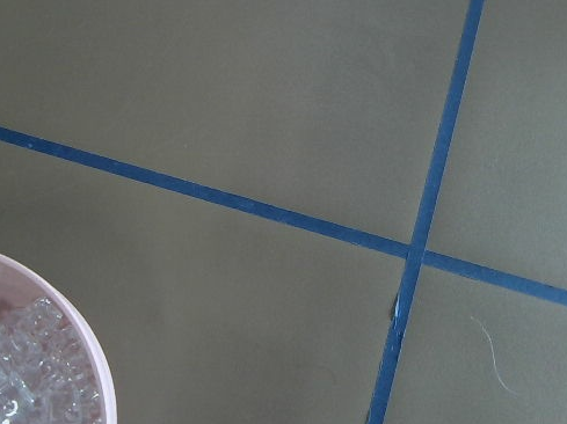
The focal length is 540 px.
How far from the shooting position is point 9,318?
1.044 ft

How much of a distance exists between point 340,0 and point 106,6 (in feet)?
0.60

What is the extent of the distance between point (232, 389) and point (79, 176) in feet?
0.61

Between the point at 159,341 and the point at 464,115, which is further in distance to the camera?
the point at 464,115

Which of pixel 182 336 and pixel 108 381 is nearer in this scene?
pixel 108 381

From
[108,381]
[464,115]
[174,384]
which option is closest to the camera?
[108,381]

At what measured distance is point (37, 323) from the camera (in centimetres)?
32.2

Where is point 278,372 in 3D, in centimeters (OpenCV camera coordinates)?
(-0.3, 10.5, 35.6)

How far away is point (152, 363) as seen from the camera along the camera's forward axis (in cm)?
35.8

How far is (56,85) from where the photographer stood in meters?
0.40

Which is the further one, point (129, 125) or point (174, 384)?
point (129, 125)

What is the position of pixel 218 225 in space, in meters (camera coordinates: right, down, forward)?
(-0.046, 0.009, 0.376)

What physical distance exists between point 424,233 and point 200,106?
18.5 cm

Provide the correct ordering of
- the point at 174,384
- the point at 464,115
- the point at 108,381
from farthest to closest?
the point at 464,115 → the point at 174,384 → the point at 108,381

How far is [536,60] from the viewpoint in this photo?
39.8 cm

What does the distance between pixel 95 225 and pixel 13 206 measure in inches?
2.49

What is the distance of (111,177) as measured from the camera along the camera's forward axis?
1.257ft

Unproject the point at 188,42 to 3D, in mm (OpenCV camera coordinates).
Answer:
(-73, -131, 404)

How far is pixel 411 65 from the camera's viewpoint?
1.306ft

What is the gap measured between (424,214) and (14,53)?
0.33m

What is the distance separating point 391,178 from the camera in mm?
381

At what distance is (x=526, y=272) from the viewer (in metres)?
0.37

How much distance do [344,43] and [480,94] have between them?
4.17 inches
